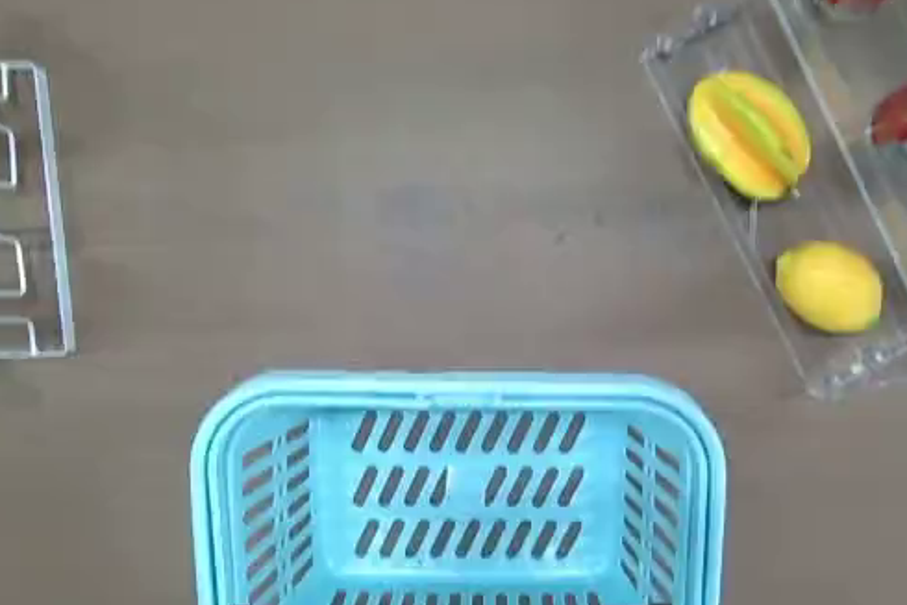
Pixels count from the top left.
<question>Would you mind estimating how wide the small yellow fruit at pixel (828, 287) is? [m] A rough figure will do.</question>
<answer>It's about 0.08 meters across.</answer>
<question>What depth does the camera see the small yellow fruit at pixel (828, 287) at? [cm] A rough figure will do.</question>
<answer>I'd estimate 54 centimeters.</answer>
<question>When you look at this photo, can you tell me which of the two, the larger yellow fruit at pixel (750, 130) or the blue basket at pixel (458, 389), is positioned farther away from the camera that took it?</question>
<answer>The larger yellow fruit, by depth.</answer>
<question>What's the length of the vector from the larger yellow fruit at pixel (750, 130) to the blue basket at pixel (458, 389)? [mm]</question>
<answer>About 291 millimeters apart.</answer>
